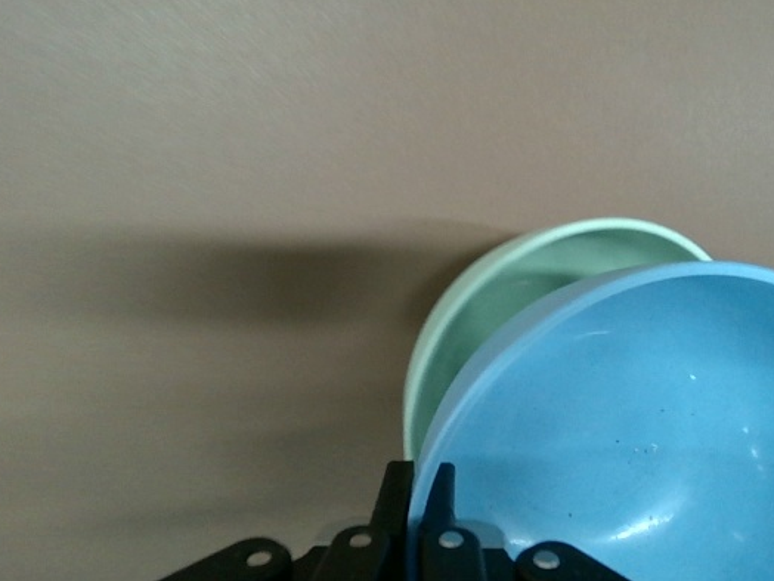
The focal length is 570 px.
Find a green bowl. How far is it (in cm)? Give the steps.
Position in the image: (488, 297)
Endpoints: (405, 386), (649, 221)
Size in the image = sqrt((649 - 405)^2 + (386 - 221)^2) = 295 px
Physical size: about 11.4 cm
Depth = focal length * physical size / size in the image = 570 * 11.4 / 295 = 22.0 cm
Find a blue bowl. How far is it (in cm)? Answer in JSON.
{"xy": [687, 436], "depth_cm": 16.1}
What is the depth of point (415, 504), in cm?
13.2
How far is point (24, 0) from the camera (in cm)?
16.9
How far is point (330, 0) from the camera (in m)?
0.196
